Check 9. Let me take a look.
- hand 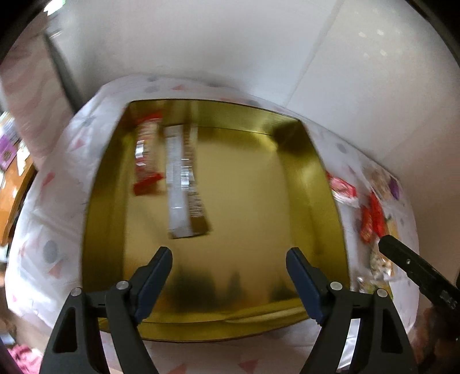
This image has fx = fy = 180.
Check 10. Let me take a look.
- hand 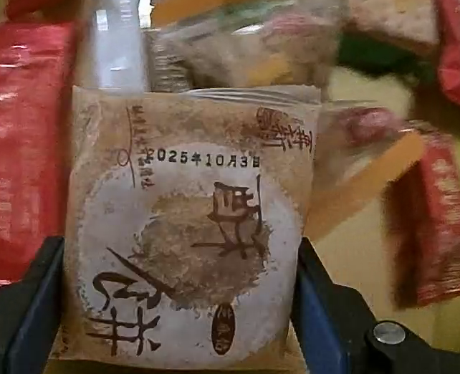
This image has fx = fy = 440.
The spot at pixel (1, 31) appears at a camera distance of 13.5 cm.
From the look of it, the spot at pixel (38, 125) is 12.9 cm from the camera.
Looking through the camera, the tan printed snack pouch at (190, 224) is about 9.6 cm away.
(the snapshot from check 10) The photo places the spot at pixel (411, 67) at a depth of 17.6 cm.
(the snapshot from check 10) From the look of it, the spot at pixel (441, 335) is 15.3 cm from the camera.
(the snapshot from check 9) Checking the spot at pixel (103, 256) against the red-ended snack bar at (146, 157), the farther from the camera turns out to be the red-ended snack bar at (146, 157).
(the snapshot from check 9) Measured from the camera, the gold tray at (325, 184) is 21.2 cm away.
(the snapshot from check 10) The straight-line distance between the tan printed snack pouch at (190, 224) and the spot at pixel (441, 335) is 11.9 cm.
